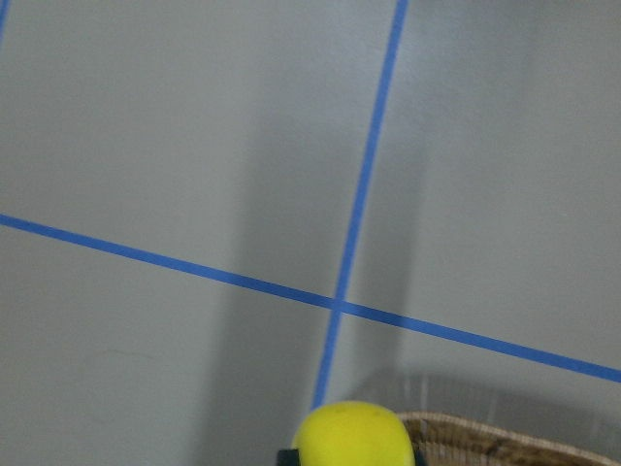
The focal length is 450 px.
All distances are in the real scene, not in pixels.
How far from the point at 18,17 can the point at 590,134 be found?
604mm

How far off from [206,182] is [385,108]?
190mm

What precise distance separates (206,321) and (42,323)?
0.597 ft

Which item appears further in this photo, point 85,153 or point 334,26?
point 85,153

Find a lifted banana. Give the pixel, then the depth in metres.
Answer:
(349,431), 0.151 metres

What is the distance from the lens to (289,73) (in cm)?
43.6

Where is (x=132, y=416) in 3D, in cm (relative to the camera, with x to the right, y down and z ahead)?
(-17.6, 18.2, 44.1)

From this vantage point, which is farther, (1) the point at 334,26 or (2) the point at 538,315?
(1) the point at 334,26

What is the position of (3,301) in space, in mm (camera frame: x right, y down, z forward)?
(-328, 75, 475)

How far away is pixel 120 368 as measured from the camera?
445mm

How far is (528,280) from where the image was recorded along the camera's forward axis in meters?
0.40

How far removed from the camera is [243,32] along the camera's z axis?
0.45 meters

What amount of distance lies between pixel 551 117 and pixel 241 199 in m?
0.30

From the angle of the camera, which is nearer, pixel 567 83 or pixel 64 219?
pixel 567 83

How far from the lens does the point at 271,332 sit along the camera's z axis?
428 mm

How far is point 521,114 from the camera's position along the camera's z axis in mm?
409

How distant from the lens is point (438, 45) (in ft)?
1.40

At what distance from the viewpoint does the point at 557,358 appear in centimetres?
39.4
